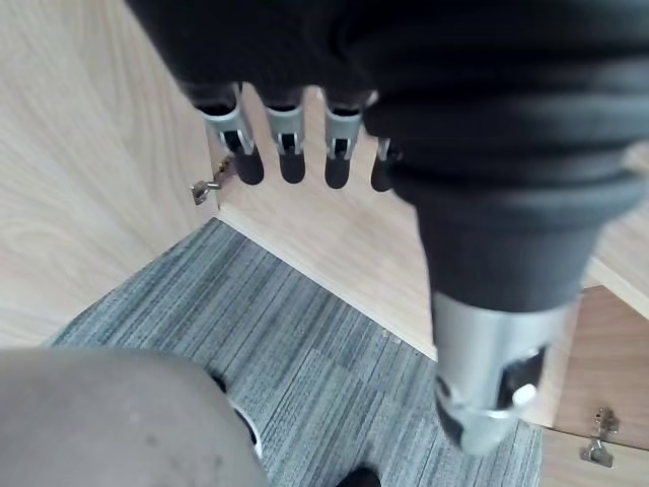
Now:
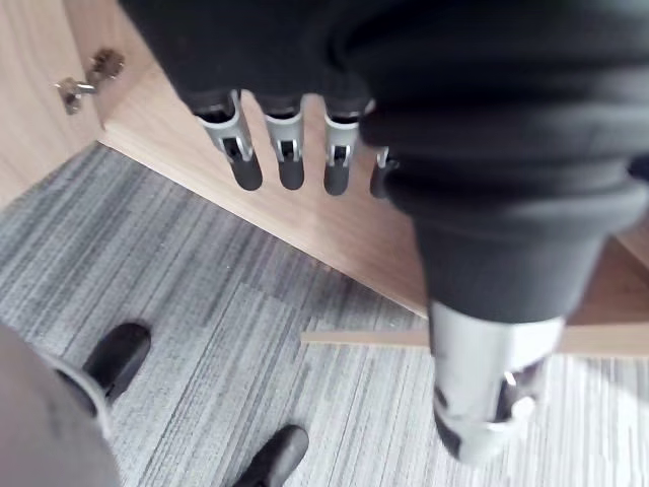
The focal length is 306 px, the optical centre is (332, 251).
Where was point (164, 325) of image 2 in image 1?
[242, 383]
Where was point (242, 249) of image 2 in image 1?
[318, 315]
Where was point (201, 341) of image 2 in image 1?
[271, 403]
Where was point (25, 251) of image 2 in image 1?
[145, 306]
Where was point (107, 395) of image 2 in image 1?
hidden
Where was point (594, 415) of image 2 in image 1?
out of view
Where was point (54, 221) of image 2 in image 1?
[170, 282]
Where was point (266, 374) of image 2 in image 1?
[328, 448]
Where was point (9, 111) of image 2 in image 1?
[156, 210]
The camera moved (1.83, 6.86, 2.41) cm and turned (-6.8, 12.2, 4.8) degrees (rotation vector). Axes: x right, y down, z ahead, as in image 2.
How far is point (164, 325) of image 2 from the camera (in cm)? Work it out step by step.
Same point in image 1: (242, 383)
Lens distortion: small
Corrected for the turn = (242, 383) rotated by (6.8, -12.2, -4.8) degrees = (182, 361)
Disparity in y = 361 - 325 = 36 px
Pixels from centre = 361 - 251 = 110 px
Depth = (focal length · move down - pixels from centre · move ahead) / disparity = (306 · 6.86 - 110 · 2.41) / 36 = (2099.16 - 265.1) / 36 = 1834.06 / 36 = 50.9 cm
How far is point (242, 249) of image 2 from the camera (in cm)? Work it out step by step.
Same point in image 1: (318, 315)
Lens distortion: small
Corrected for the turn = (318, 315) rotated by (6.8, -12.2, -4.8) degrees = (256, 283)
Disparity in y = 283 - 249 = 34 px
Pixels from centre = 283 - 251 = 32 px
Depth = (focal length · move down - pixels from centre · move ahead) / disparity = (306 · 6.86 - 32 · 2.41) / 34 = (2099.16 - 77.12) / 34 = 2022.04 / 34 = 59.5 cm
